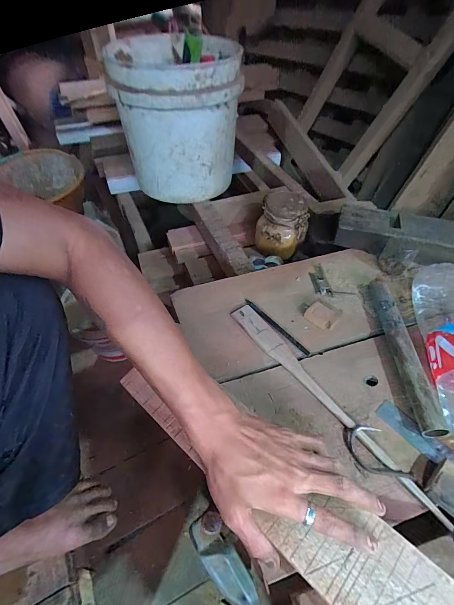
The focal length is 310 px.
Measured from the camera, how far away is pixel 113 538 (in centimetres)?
86.9

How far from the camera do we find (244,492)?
286 millimetres

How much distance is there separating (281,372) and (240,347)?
2.82 inches

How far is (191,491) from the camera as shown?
0.943 m

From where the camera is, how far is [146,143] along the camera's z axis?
69.8 cm

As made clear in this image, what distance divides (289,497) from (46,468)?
310mm

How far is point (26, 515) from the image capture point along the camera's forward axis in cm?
40.6

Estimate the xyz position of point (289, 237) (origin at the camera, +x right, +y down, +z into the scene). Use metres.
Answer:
(0.143, -0.147, 0.697)

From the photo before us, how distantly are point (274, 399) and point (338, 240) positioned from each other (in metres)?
0.364

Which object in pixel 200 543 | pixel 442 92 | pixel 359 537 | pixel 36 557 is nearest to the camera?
pixel 359 537

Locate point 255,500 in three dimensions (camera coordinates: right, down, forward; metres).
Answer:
(0.026, 0.183, 0.283)

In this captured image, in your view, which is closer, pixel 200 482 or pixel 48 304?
pixel 48 304

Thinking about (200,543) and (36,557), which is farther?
(200,543)

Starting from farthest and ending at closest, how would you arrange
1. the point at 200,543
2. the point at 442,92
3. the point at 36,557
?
the point at 442,92, the point at 200,543, the point at 36,557

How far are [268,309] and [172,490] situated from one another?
29.76 inches

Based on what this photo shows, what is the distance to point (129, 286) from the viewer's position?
12.03 inches

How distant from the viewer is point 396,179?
41.61 inches

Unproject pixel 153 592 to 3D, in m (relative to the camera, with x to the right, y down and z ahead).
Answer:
(-0.191, 0.751, 0.794)

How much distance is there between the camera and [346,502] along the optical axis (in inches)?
11.74

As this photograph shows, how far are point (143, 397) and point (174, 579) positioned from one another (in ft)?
2.401

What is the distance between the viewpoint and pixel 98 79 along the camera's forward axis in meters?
1.443

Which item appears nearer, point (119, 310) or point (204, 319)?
point (119, 310)

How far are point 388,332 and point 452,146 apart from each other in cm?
61.2
